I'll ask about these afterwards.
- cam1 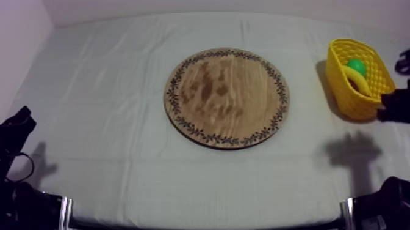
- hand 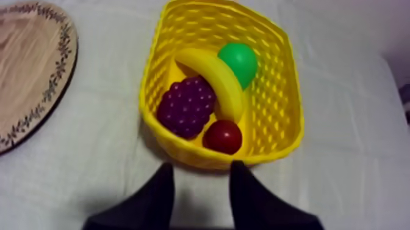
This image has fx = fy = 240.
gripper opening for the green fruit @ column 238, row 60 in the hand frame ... 62 millimetres
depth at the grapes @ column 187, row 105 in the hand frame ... 288 millimetres
